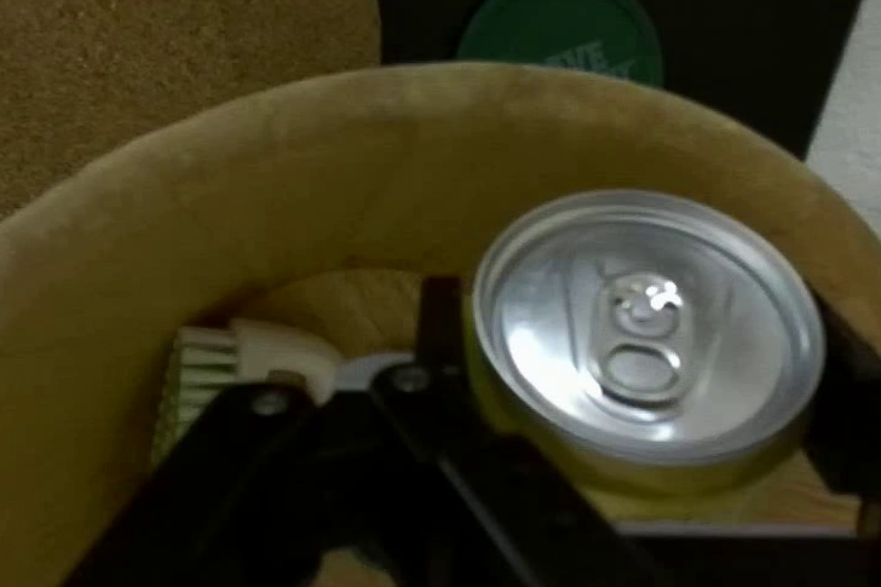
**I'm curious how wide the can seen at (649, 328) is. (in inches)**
about 2.2 inches

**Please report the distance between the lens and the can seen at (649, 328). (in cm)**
about 14.7 centimetres

